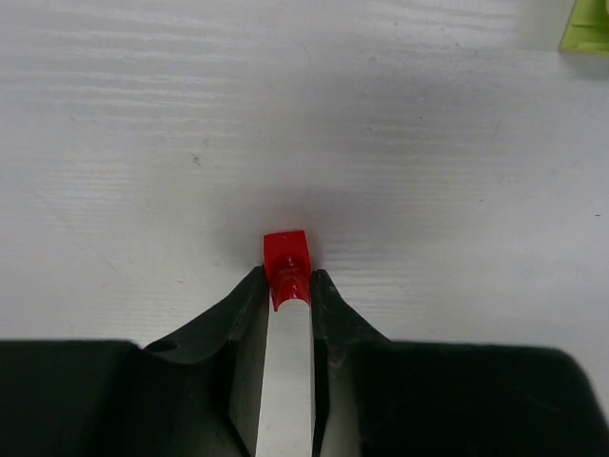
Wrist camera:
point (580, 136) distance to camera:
5.2in
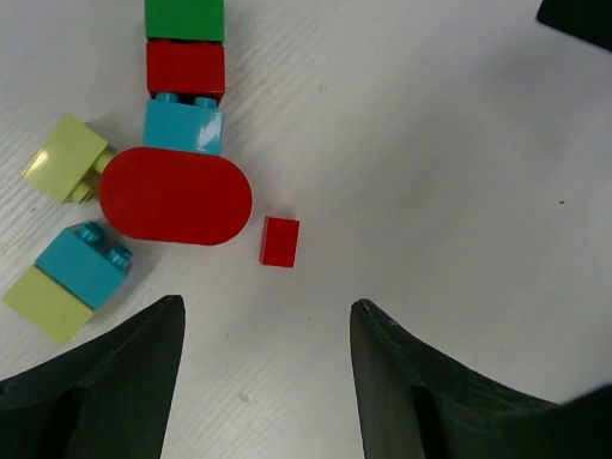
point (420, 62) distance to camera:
9.9in
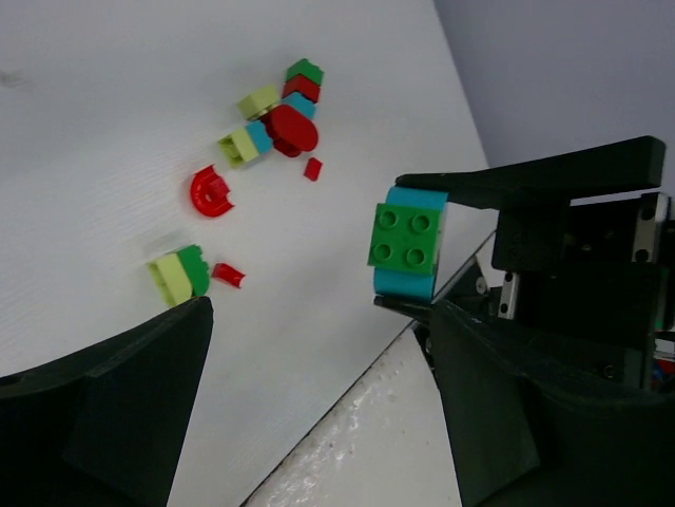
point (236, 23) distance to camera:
17.4in
